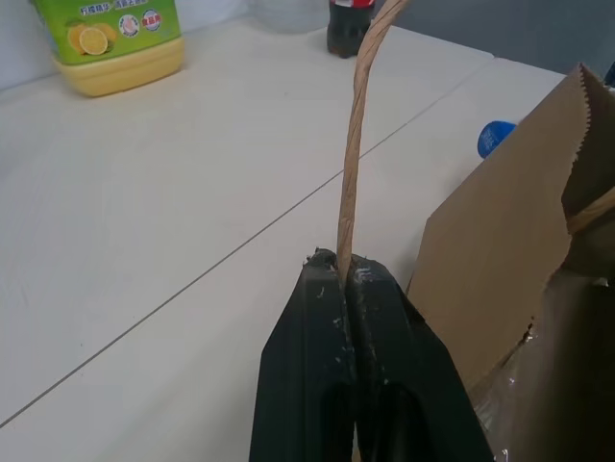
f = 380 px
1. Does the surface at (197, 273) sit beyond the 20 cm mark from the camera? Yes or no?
Yes
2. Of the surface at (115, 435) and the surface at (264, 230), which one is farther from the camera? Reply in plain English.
My answer is the surface at (264, 230).
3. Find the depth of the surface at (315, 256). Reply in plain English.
That's 8.9 cm.
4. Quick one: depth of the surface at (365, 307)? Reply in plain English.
That's 6.8 cm.
